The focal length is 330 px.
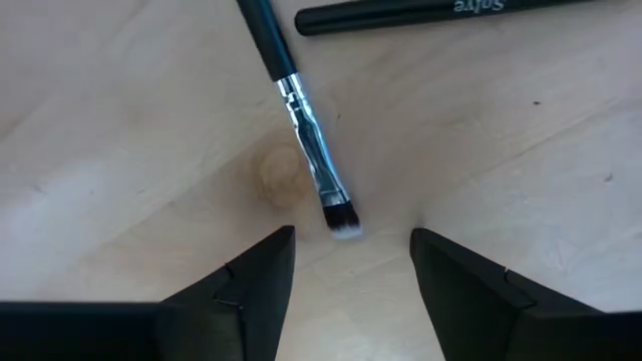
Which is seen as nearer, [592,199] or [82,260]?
[592,199]

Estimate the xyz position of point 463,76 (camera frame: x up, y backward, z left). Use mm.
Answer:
(29, -87, -38)

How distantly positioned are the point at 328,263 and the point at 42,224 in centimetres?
10.1

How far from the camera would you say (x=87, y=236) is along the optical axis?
11.3 centimetres

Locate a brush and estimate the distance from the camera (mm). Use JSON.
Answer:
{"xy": [300, 114], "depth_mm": 92}

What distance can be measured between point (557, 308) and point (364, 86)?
0.217 feet

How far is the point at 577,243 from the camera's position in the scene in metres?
0.10

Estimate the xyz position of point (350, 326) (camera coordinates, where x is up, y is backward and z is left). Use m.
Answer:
(-0.053, -0.120, -0.010)

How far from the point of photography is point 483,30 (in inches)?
3.26

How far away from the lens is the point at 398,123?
93 mm

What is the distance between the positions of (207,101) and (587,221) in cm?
12.1

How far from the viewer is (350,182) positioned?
0.327 feet

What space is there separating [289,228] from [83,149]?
70mm

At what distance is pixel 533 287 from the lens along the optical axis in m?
0.07

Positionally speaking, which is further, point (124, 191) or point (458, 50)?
point (124, 191)

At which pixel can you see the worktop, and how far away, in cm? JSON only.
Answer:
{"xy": [522, 150], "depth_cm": 9.3}

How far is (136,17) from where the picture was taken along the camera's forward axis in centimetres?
8.7

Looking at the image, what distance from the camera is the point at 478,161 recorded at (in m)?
0.10
